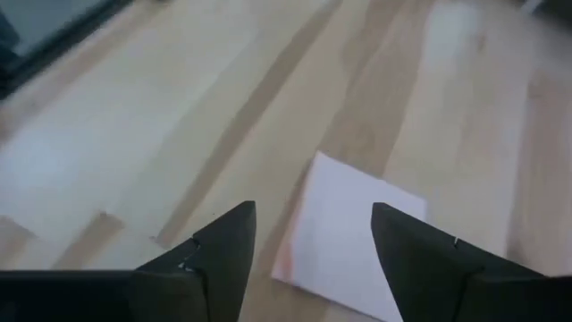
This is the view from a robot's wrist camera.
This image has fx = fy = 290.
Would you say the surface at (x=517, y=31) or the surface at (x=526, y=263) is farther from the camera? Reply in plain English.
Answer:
In this photo, of the surface at (x=517, y=31) and the surface at (x=526, y=263), the more distant one is the surface at (x=517, y=31).
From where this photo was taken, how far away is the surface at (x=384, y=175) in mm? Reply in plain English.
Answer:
Looking through the camera, the surface at (x=384, y=175) is about 190 millimeters away.
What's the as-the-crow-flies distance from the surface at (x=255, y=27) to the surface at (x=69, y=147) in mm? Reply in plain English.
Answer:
From the surface at (x=255, y=27) to the surface at (x=69, y=147) it is 159 millimeters.
